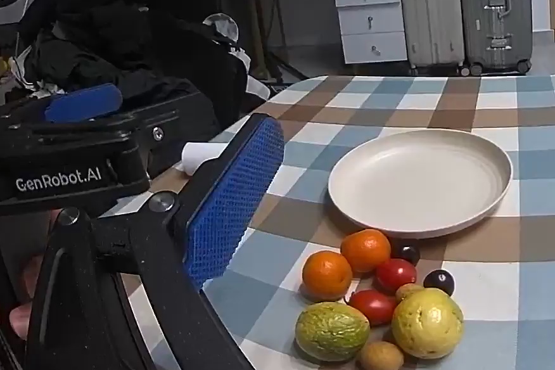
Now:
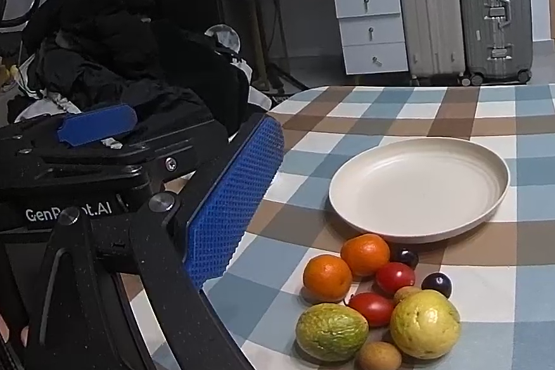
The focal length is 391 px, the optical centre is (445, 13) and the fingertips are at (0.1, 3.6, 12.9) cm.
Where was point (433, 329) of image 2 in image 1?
[436, 328]
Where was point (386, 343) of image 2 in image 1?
[387, 342]
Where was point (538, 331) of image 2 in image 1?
[540, 329]
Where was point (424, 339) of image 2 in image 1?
[426, 339]
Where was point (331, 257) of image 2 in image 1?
[330, 253]
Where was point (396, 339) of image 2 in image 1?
[398, 338]
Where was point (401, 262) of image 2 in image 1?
[402, 258]
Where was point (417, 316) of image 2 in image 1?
[420, 316]
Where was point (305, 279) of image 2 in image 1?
[304, 276]
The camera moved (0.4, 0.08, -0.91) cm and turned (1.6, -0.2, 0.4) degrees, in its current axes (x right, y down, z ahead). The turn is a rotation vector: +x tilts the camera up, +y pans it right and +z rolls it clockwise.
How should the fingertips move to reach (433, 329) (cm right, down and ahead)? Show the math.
Match in image 1: (436, 328)
Lens distortion: large, but it has little effect on this depth
Without the rotation = (436, 328) rotated by (-1.6, 0.2, -0.4) degrees = (439, 346)
Shift in y = 346 - 329 = 17 px
Pixels from centre = 346 - 13 = 333 px
Depth = (focal length * move down - pixels from centre * move ahead) / shift = (391 * 0.08 - 333 * (-0.91)) / 17 = (31.28 - (-303.03)) / 17 = 334.31 / 17 = 19.7 cm
Right of the camera ~ -0.8 cm
Down from the camera ~ 21.0 cm
From the fingertips = (right, down, depth) - fingertips = (-0.8, 21.0, 19.7) - (0.1, 3.6, 12.9) = (-0.9, 17.4, 6.8) cm
Is that point where the fingertips would close? no
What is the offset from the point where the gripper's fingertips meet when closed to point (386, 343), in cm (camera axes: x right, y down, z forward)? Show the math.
Match in image 1: (387, 342)
Lens distortion: large, but it has little effect on this depth
Without the rotation = (387, 342) rotated by (-1.6, 0.2, -0.4) degrees = (389, 361)
Shift in y = 361 - 343 = 18 px
Pixels from centre = 361 - 13 = 348 px
Depth = (focal length * move down - pixels from centre * move ahead) / shift = (391 * 0.08 - 348 * (-0.91)) / 18 = (31.28 - (-316.68)) / 18 = 347.96 / 18 = 19.3 cm
Right of the camera ~ -4.0 cm
Down from the camera ~ 22.5 cm
From the fingertips = (right, down, depth) - fingertips = (-4.0, 22.5, 19.3) - (0.1, 3.6, 12.9) = (-4.1, 18.9, 6.4) cm
Is that point where the fingertips would close? no
